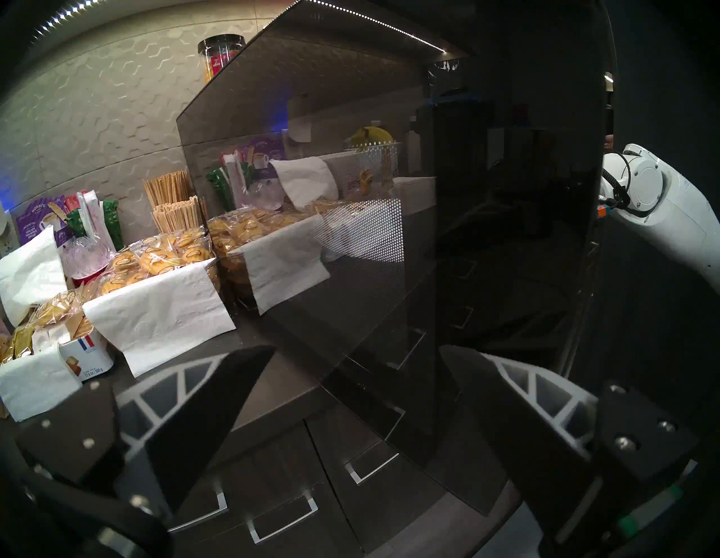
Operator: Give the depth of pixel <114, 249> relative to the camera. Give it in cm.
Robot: 52.6 cm
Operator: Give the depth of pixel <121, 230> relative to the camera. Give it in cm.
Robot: 58.5 cm
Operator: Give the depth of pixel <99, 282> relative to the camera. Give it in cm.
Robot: 38.0 cm
